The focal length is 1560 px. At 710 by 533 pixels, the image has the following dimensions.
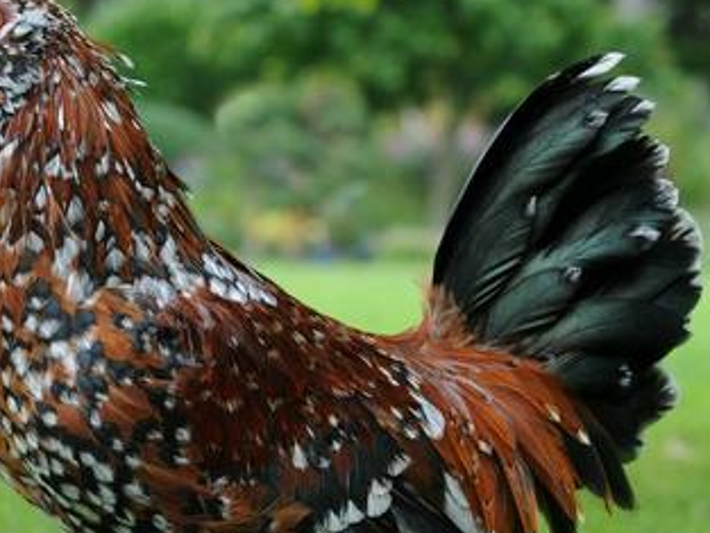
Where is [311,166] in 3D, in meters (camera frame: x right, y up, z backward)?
(-0.62, 1.43, -22.56)

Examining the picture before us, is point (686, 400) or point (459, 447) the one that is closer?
point (459, 447)

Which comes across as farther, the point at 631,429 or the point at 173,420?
the point at 631,429

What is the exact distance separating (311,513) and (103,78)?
71 centimetres

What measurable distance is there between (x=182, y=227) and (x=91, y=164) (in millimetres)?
176

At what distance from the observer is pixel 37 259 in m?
2.16

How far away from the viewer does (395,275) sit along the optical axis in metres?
18.1

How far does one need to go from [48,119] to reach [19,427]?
442 mm

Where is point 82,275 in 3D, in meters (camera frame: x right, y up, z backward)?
(-0.38, -0.01, -2.16)

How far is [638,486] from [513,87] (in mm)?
20429

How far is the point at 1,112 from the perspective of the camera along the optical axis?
222 centimetres

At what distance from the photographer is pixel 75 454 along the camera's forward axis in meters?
2.11

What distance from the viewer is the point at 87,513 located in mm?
2185

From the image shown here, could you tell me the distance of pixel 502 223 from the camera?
8.97 ft

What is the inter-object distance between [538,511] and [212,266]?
83 centimetres

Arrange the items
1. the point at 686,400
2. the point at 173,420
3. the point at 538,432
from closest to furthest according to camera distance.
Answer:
the point at 173,420 → the point at 538,432 → the point at 686,400

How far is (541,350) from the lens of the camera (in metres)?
2.80

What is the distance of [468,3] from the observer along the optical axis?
2488cm

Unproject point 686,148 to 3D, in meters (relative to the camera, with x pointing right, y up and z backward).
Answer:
(5.27, 1.87, -25.63)

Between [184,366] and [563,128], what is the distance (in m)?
0.85

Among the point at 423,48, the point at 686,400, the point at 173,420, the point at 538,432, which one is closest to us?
the point at 173,420

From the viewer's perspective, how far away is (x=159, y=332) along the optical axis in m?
2.15
